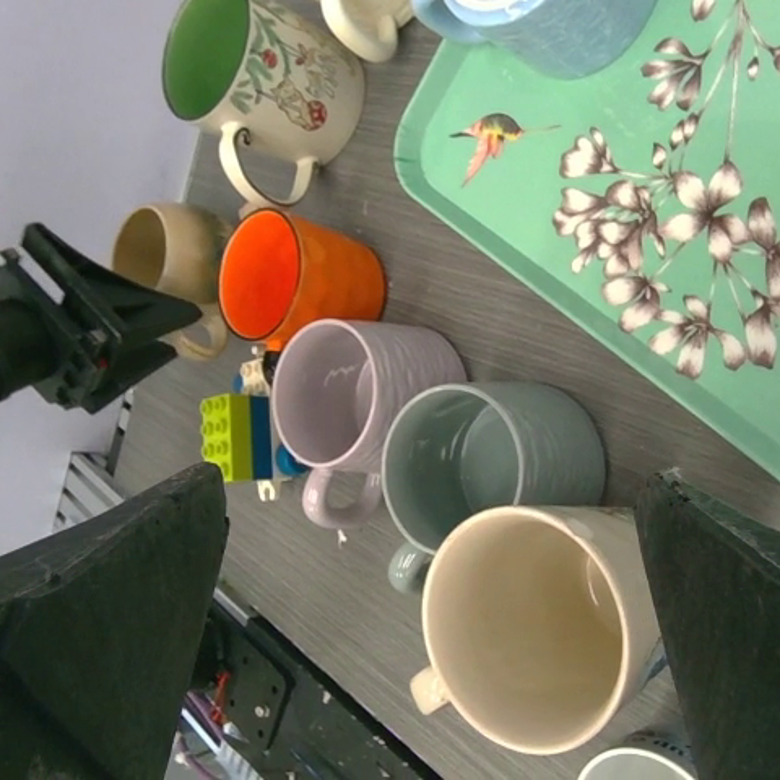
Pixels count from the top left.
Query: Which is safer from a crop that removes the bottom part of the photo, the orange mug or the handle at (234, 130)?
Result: The handle
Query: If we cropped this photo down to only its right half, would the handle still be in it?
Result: No
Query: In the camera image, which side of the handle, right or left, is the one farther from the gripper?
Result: Left
